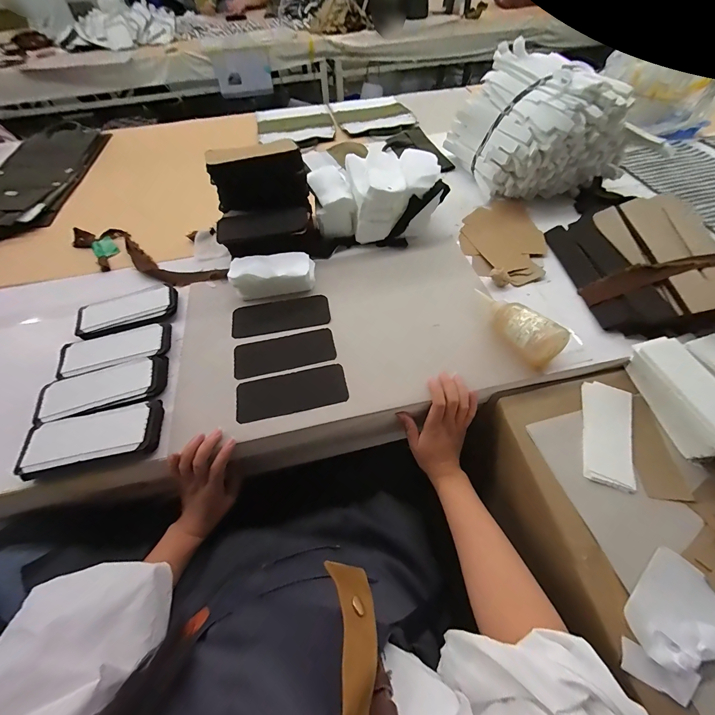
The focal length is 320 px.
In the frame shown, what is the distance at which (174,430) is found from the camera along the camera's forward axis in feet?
1.457

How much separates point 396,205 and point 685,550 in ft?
2.120

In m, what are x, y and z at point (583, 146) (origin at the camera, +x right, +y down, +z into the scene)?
(0.459, -0.428, 0.643)

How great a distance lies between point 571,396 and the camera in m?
0.478

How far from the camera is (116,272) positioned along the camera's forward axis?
2.096ft

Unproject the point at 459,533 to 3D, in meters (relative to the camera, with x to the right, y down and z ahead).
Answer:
(0.139, 0.240, 0.432)

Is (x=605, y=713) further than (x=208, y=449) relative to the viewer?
No

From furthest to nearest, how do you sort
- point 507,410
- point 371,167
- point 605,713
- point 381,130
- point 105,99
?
point 105,99 > point 381,130 > point 371,167 > point 507,410 > point 605,713

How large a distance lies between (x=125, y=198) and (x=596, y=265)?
1265 mm

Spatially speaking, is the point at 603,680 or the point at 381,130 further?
the point at 381,130

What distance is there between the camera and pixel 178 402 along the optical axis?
473mm

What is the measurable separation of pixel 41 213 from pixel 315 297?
0.710 meters

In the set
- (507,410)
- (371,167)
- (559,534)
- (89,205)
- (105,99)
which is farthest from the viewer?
(105,99)

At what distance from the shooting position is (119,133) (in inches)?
36.70

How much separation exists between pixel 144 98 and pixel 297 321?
5.953 ft

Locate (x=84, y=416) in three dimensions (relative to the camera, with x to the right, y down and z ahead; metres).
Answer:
(-0.376, 0.082, 0.436)

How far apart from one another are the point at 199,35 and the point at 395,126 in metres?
1.458

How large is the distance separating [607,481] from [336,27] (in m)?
2.152

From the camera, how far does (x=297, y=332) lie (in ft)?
1.792

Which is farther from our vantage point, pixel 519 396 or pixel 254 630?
pixel 519 396

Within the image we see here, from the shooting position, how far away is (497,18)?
1.683m

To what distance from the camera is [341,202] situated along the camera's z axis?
613 mm

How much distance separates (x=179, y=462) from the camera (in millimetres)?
419
